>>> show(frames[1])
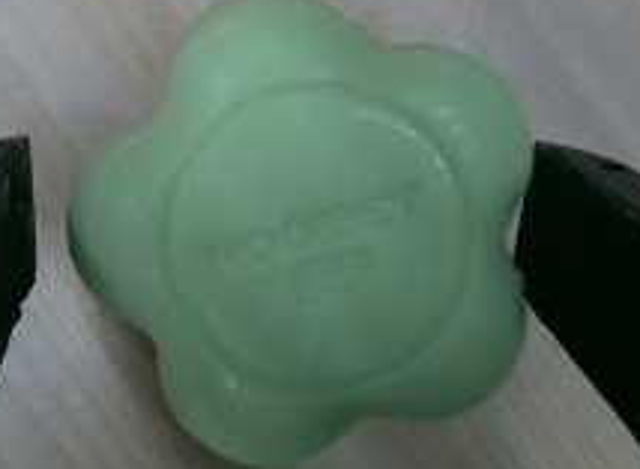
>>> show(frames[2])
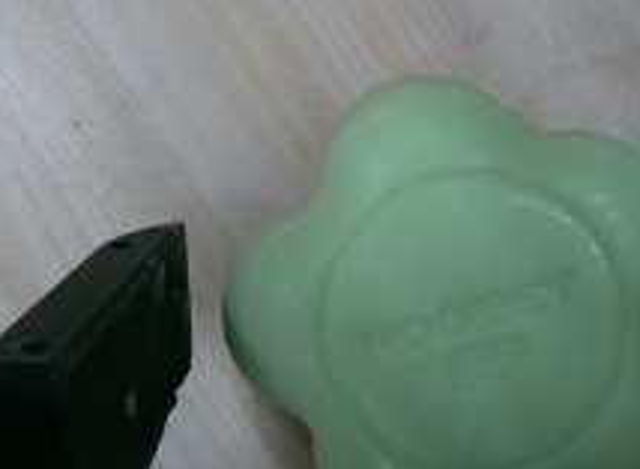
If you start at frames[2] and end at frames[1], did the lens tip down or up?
down
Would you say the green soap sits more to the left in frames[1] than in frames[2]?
yes
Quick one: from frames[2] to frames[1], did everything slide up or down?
up
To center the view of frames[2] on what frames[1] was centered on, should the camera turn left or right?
right
